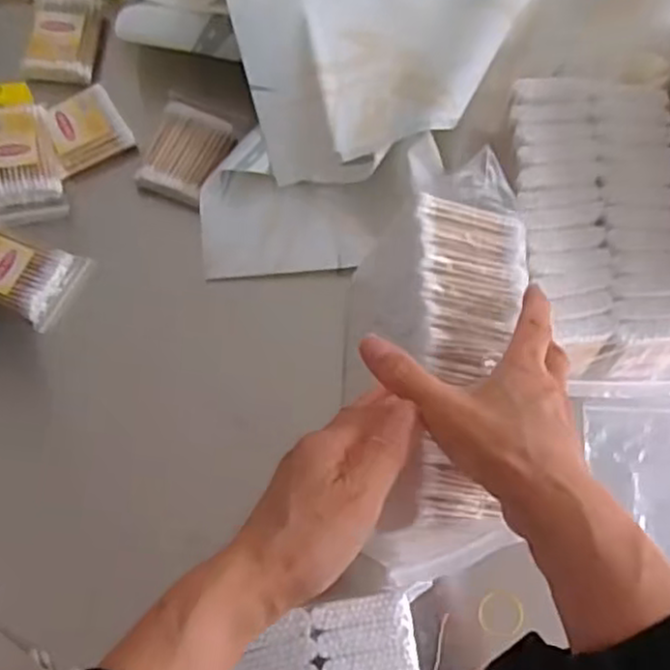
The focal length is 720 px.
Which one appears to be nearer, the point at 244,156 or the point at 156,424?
the point at 244,156

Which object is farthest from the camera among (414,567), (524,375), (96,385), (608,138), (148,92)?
(96,385)

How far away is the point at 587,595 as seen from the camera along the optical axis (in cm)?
27.3

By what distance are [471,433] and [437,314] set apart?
111 mm

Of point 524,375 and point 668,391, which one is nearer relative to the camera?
point 524,375

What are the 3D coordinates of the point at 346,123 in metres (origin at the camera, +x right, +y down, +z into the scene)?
(0.008, -0.144, 0.527)

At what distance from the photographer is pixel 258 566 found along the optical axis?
28.6 centimetres

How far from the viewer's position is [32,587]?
0.633 m

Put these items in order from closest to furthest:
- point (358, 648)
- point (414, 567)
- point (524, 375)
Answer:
point (524, 375) < point (358, 648) < point (414, 567)

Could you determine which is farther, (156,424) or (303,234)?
(156,424)

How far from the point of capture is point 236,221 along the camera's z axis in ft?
1.834

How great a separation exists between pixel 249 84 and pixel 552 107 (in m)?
0.212

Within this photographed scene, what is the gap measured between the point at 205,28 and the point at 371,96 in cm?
13.6

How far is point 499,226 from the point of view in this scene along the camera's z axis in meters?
0.452

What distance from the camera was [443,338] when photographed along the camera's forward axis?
411 mm

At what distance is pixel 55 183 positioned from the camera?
0.548 m

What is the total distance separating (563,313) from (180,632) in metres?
0.322

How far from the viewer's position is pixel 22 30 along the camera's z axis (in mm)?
631

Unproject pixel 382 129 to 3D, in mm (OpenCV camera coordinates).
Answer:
(34, -140, 528)

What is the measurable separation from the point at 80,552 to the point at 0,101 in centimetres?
40.3

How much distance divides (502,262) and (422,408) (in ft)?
0.476

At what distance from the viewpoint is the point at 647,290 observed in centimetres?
47.8

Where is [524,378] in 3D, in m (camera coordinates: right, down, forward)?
(0.091, 0.022, 0.342)
